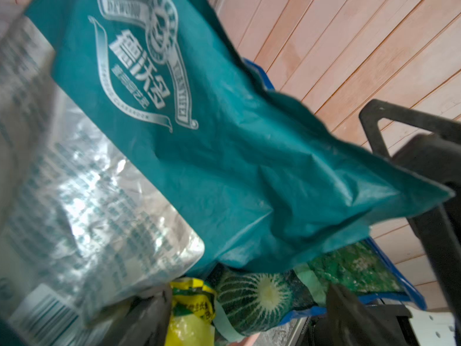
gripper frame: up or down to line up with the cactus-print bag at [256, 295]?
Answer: down
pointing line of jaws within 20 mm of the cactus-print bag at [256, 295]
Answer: no
